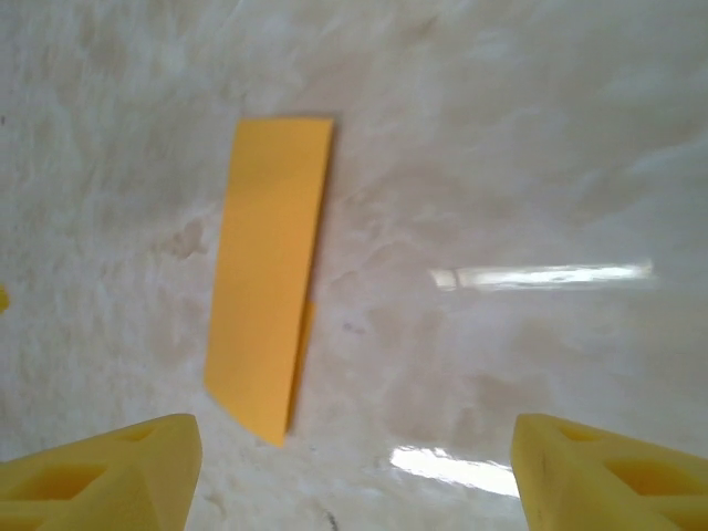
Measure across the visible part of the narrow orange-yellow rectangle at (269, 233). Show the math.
Real size ≈ 19.6 cm
Edges: (244, 426), (284, 119)
Size in pixels = sqrt((284 - 244)^2 + (426 - 119)^2) = 310 px
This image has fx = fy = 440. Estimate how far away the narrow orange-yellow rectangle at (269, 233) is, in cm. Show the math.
Distance from the camera = focal length * real size / size in pixels = 440 * 19.6 / 310 = 27.8 cm
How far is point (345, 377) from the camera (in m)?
0.233
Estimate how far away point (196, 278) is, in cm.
31.3
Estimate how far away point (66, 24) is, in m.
0.441
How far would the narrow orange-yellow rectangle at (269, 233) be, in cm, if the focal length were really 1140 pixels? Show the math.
Distance from the camera = focal length * real size / size in pixels = 1140 * 19.6 / 310 = 72.1 cm
